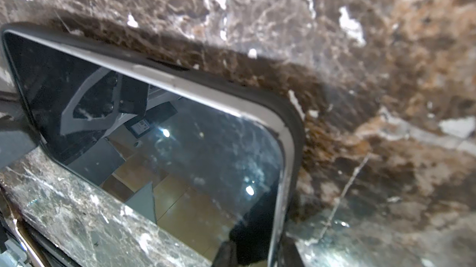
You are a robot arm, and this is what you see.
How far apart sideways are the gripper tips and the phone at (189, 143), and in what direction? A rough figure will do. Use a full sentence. The side-to-side move that centers the gripper on the phone at (189, 143) is 0.02 m to the left.
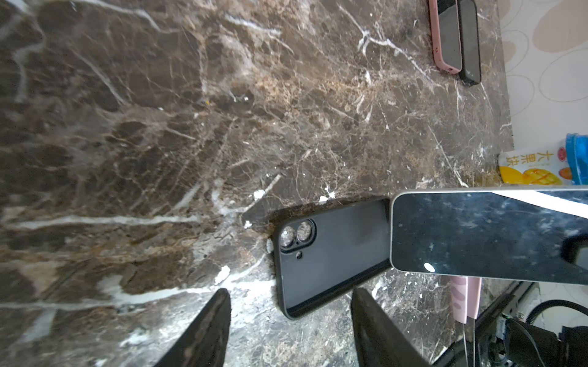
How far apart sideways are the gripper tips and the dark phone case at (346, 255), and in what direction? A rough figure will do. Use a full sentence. The side-to-side move that centers the gripper on the dark phone case at (346, 255) is 0.06 m to the right.
